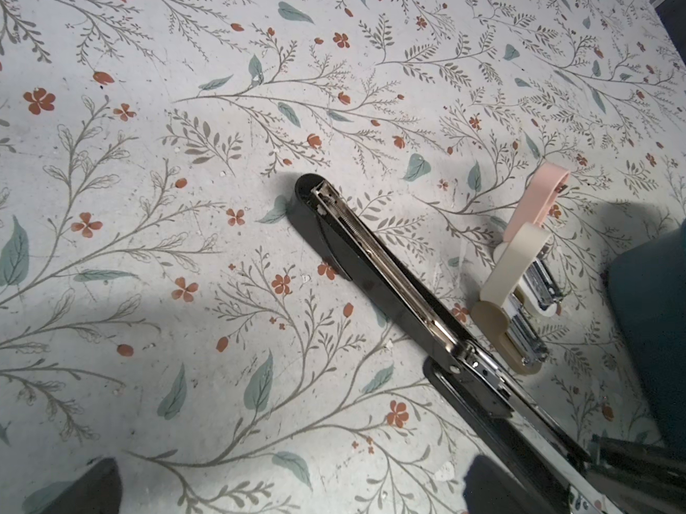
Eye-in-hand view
For alignment with the floral table cover located at (65, 290), is a rightward move of the end effector required? Answer yes or no.
Answer:
No
The floral table cover located at (65, 290) — how far ahead of the fingertips along the approach axis? Use a full sentence.
Answer:
The remaining forward travel before the fingers are even with the floral table cover located at (65, 290) is 3.9 inches.
